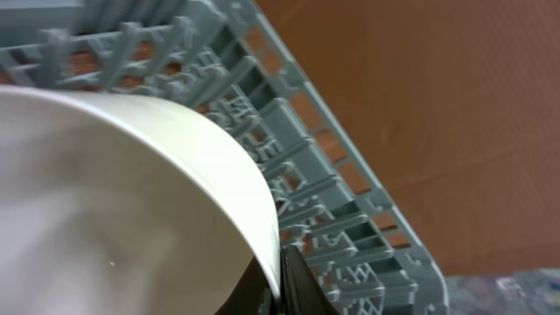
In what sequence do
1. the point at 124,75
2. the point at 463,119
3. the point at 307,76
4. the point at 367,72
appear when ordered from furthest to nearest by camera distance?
the point at 307,76 → the point at 367,72 → the point at 463,119 → the point at 124,75

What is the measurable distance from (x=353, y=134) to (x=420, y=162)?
124 millimetres

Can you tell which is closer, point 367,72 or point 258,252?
point 258,252

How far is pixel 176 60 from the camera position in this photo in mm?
325

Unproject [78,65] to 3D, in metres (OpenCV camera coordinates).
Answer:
(-0.173, -0.079, 0.244)

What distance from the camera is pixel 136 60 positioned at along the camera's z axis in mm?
275

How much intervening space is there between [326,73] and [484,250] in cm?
41.3

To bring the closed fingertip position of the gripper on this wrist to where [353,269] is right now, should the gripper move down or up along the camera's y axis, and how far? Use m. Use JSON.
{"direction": "down", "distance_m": 0.115}

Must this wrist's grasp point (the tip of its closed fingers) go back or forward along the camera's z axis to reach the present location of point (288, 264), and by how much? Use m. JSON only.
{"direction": "back", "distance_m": 0.017}

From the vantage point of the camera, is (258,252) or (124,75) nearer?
(258,252)

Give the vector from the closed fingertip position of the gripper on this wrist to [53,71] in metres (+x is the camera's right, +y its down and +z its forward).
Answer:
(-0.168, -0.099, 0.117)

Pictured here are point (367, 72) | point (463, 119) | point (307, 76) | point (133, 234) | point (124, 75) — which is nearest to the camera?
point (133, 234)

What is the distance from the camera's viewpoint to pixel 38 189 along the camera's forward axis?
12.3 cm

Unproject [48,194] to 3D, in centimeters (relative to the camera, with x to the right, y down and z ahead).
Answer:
(-10.3, 1.7, 12.6)

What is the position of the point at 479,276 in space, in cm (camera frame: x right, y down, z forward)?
(37.8, 22.7, 52.7)

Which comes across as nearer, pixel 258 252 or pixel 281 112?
pixel 258 252

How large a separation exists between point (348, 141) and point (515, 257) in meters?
0.378

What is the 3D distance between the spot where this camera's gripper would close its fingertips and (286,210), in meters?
0.246

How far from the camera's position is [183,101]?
30.3 centimetres

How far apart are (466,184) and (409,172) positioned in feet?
0.284

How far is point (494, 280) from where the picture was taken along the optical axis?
51.6 cm

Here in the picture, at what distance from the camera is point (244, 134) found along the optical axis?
0.344 meters

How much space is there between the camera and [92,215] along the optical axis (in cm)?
13.7

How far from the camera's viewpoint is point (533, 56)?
353mm

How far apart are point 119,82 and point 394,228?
35.4 centimetres

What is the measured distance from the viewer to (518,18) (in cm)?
34.7

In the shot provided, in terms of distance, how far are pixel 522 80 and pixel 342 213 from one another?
293mm
